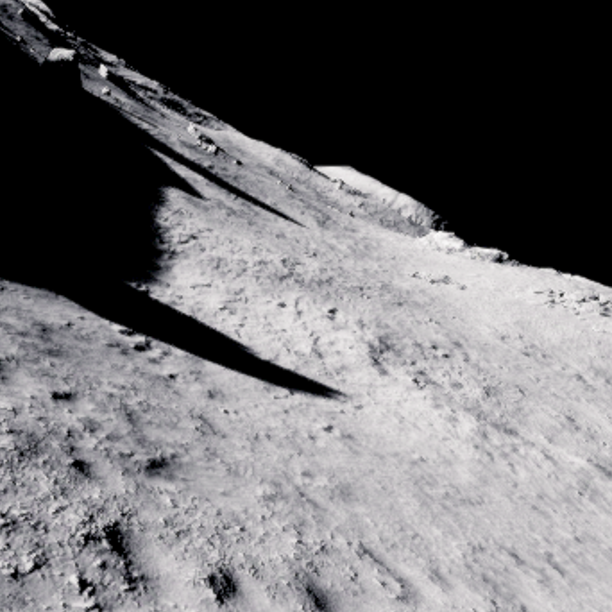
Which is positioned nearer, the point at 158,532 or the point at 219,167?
the point at 158,532

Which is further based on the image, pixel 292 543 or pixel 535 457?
pixel 535 457

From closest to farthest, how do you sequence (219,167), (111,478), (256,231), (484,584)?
1. (111,478)
2. (484,584)
3. (256,231)
4. (219,167)

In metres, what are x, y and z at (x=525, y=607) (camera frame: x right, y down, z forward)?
(3.00, 4.24, 8.16)

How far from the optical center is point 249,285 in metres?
29.8

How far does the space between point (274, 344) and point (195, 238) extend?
46.2ft

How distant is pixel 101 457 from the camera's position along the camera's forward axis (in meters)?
6.24

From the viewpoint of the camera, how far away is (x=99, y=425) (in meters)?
7.33

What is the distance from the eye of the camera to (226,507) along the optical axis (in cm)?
672

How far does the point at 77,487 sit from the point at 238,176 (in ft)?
237

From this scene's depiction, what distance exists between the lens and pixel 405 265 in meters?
63.2

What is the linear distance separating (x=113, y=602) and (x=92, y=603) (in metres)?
0.19

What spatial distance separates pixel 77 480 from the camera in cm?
530

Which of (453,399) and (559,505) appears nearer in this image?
(559,505)

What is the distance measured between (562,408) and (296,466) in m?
21.5

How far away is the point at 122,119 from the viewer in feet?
229

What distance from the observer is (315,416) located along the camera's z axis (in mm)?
15094

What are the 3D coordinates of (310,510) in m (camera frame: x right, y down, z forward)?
(0.05, 3.02, 8.22)

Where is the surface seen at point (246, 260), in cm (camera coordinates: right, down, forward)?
(-375, -257, 3450)

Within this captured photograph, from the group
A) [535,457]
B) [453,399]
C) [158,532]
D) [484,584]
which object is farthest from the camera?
[453,399]

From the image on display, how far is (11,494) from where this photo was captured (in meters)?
4.32

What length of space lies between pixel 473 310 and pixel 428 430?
113ft

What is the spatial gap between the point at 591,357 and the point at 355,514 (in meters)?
42.3
